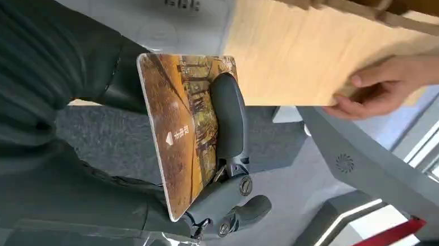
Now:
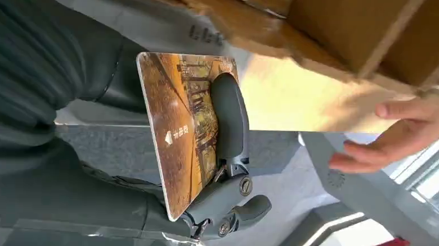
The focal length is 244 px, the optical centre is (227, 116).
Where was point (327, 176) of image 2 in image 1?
[336, 163]
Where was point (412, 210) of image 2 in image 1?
[425, 189]
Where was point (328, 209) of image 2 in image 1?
[343, 199]
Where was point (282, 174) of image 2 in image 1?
[292, 167]
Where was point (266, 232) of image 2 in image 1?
[281, 228]
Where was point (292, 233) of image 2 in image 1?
[308, 227]
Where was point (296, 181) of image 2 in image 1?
[307, 173]
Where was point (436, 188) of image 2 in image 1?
out of view
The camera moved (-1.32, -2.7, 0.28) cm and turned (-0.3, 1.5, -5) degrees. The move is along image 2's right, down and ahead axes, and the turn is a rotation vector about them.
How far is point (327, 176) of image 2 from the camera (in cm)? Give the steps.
Match in image 1: (336, 163)
Lens distortion: small
Without the rotation = (336, 163) rotated by (0.3, -1.5, 5) degrees = (324, 170)
Disparity in y = 170 - 176 = -6 px, too small to triangulate
Depth by eye ≈ 114.7 cm
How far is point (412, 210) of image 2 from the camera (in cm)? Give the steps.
Match in image 1: (425, 189)
Lens distortion: small
Without the rotation = (425, 189) rotated by (0.3, -1.5, 5) degrees = (407, 202)
Disparity in y = 202 - 210 = -8 px, too small to triangulate
Depth by eye ≈ 89.7 cm
